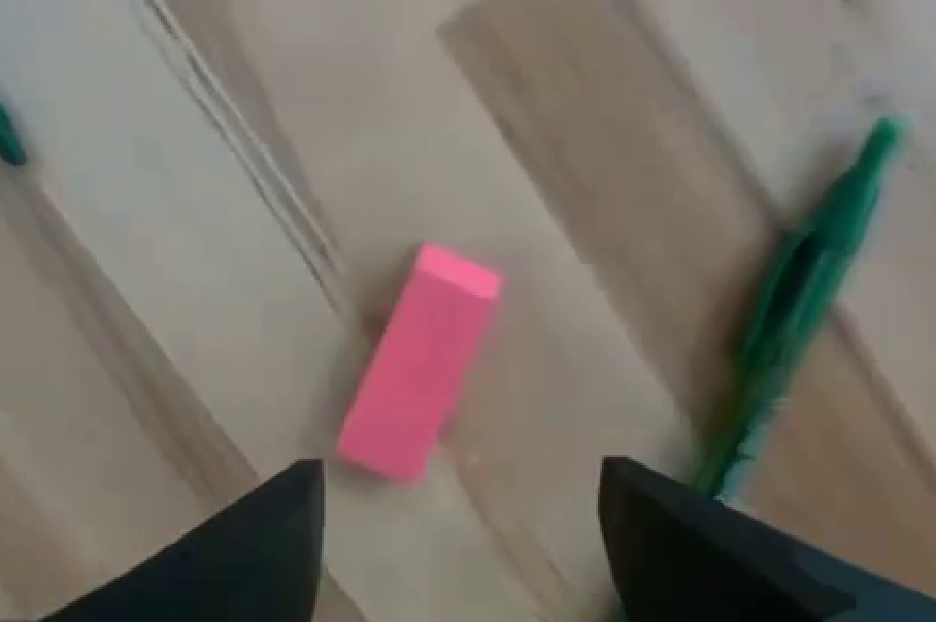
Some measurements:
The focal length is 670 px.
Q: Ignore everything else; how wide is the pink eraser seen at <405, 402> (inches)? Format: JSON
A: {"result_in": 0.8}
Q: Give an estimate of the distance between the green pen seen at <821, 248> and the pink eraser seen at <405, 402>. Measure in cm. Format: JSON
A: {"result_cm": 10.0}
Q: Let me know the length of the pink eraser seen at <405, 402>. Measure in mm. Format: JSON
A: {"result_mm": 51}
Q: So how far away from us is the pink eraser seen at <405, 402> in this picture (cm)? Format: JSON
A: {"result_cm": 15.1}
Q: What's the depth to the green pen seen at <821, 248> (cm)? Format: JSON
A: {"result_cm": 14.9}
